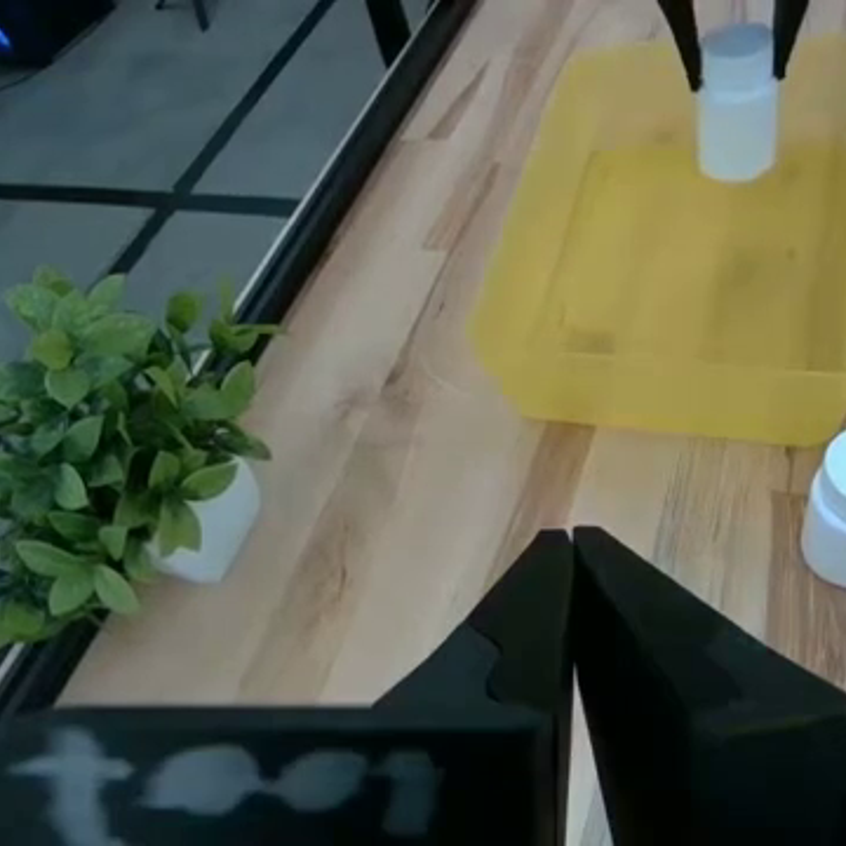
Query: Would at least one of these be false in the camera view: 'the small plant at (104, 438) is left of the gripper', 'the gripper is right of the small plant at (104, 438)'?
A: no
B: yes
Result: A
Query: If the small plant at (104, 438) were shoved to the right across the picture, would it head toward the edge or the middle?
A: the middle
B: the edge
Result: A
